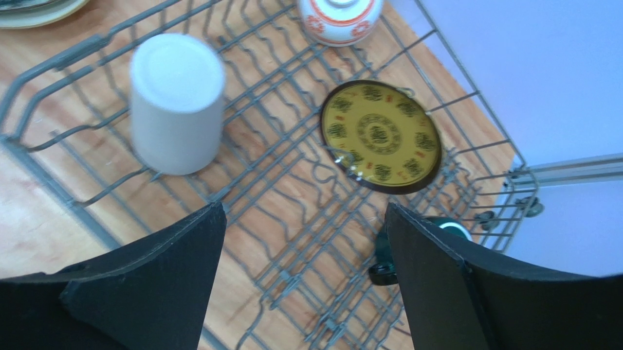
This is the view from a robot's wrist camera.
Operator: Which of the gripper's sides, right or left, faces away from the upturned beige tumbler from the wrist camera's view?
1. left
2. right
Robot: 2. right
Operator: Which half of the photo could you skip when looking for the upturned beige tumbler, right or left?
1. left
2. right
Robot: 2. right
